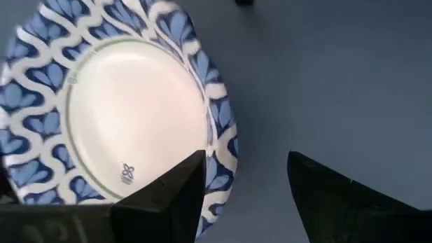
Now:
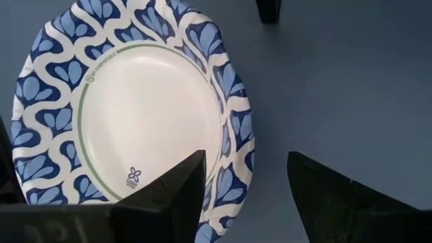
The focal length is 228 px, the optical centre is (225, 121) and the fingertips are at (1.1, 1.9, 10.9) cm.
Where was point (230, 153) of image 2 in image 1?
[213, 141]
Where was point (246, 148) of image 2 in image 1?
[228, 135]
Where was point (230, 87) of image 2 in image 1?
[205, 74]
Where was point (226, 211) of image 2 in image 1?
[214, 199]
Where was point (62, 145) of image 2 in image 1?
[53, 149]
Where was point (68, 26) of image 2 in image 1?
[40, 29]
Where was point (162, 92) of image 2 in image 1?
[146, 86]
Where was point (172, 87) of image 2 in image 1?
[156, 80]
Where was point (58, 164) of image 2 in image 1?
[51, 168]
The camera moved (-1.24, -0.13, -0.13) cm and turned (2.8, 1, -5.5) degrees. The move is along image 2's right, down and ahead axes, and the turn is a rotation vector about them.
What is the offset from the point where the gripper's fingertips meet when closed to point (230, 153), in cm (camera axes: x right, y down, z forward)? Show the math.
In image 1: (213, 141)
Lens distortion: small
Corrected for the turn = (213, 141) rotated by (-2.8, -1, 5.5) degrees = (207, 151)
Shift in x = 207 - 230 = -23 px
Pixels from centre = 207 - 225 = -18 px
Depth = (focal length * move right - pixels from centre * move ahead) / shift = (228 * (-1.24) - (-18) * (-0.13)) / (-23) = (-282.72 - 2.34) / (-23) = -285.06 / (-23) = 12.4 cm
Right of the camera = (x - centre x) * depth / focal length = (230 - 225) * 12.4 / 228 = 0.3 cm
Down from the camera = (y - centre y) * depth / focal length = (153 - 121) * 12.4 / 228 = 1.7 cm
From the fingertips = (right, down, depth) - fingertips = (0.3, 1.7, 12.4) - (1.1, 1.9, 10.9) = (-0.8, -0.2, 1.5) cm
If I closed now, would that point be between the fingertips? maybe
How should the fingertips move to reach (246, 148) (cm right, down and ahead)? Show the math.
In image 1: (228, 135)
Lens distortion: small
Corrected for the turn = (228, 135) rotated by (-2.8, -1, 5.5) degrees = (222, 146)
Shift in x = 222 - 246 = -24 px
Pixels from centre = 222 - 225 = -3 px
Depth = (focal length * move right - pixels from centre * move ahead) / shift = (228 * (-1.24) - (-3) * (-0.13)) / (-24) = (-282.72 - 0.39) / (-24) = -283.11 / (-24) = 11.8 cm
Right of the camera = (x - centre x) * depth / focal length = (246 - 225) * 11.8 / 228 = 1.1 cm
Down from the camera = (y - centre y) * depth / focal length = (148 - 121) * 11.8 / 228 = 1.4 cm
From the fingertips = (right, down, depth) - fingertips = (1.1, 1.4, 11.8) - (1.1, 1.9, 10.9) = (0.0, -0.5, 0.9) cm
If I closed now, would that point be between the fingertips? maybe
